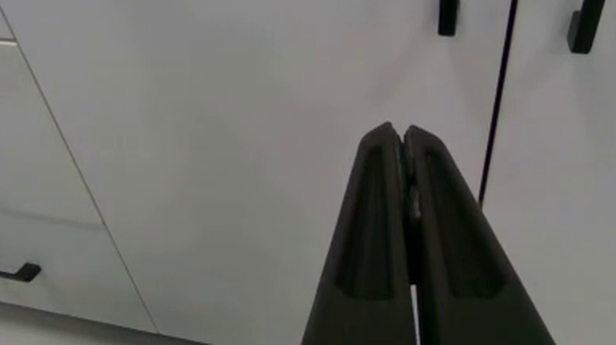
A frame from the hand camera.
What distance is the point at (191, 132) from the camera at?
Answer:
~17.6 inches
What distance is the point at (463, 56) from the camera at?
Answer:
~12.7 inches
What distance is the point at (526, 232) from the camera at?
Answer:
~16.2 inches
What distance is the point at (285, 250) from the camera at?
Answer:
~20.6 inches
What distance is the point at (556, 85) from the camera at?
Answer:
~12.4 inches
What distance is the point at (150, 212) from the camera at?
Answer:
~21.4 inches
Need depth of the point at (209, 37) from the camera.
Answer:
~14.7 inches
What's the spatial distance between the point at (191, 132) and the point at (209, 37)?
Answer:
~3.9 inches
